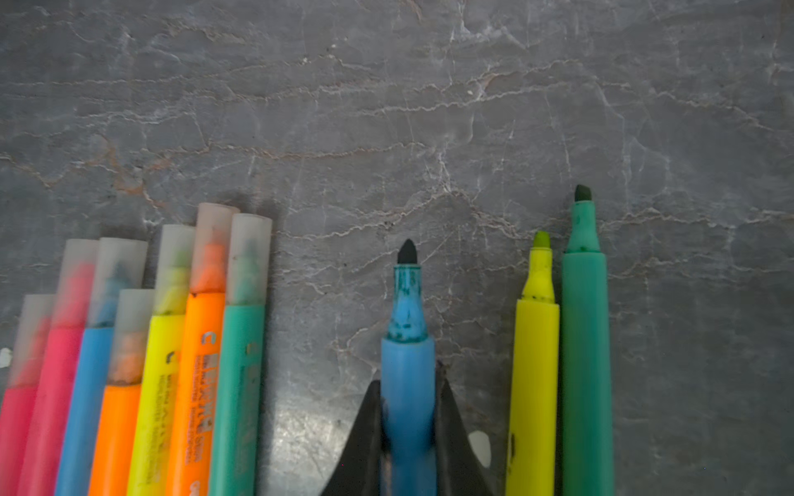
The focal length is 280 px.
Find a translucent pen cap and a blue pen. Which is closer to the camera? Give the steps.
Translucent pen cap: pixel (249, 249), depth ~ 11.7 cm
Blue pen: pixel (406, 345), depth ~ 7.4 cm
Depths: 7.4 < 11.7
Closer: blue pen
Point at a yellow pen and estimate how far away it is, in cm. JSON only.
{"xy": [536, 348], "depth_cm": 10.1}
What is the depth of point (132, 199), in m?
0.137
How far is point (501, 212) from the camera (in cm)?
12.1
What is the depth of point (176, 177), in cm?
13.7
